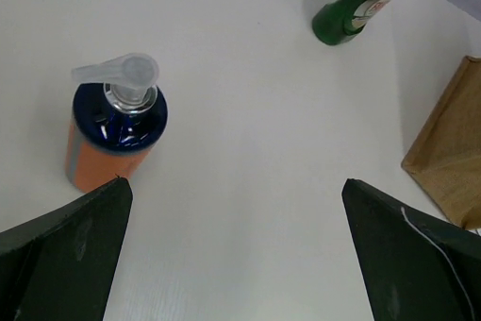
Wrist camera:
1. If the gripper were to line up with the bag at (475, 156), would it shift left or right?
right
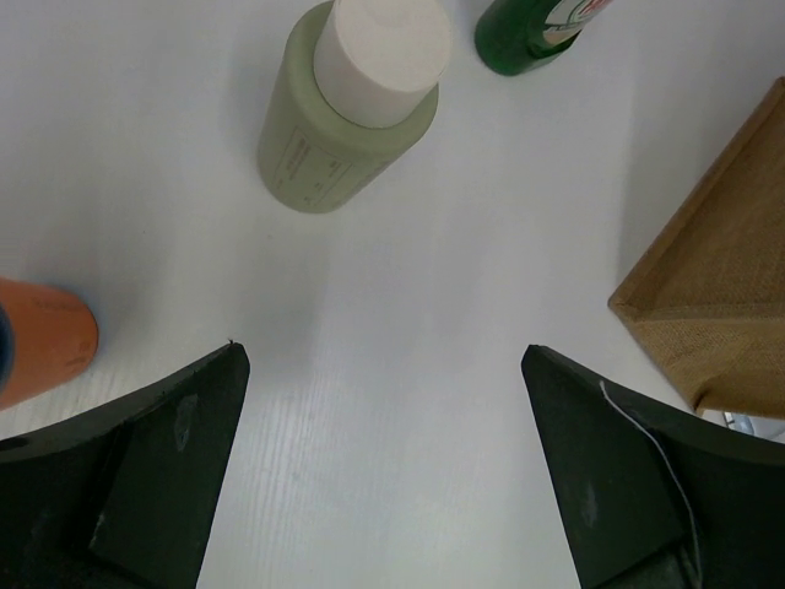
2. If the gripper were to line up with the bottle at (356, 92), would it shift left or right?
left
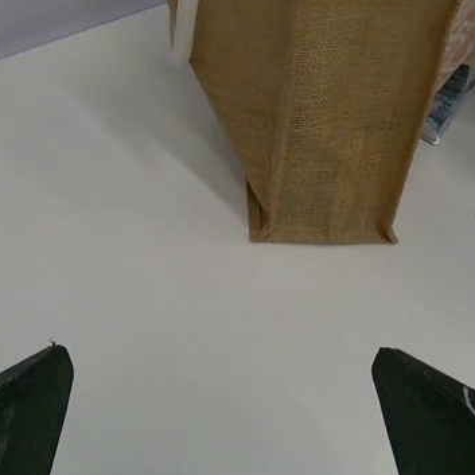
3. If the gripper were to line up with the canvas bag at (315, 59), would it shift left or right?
right
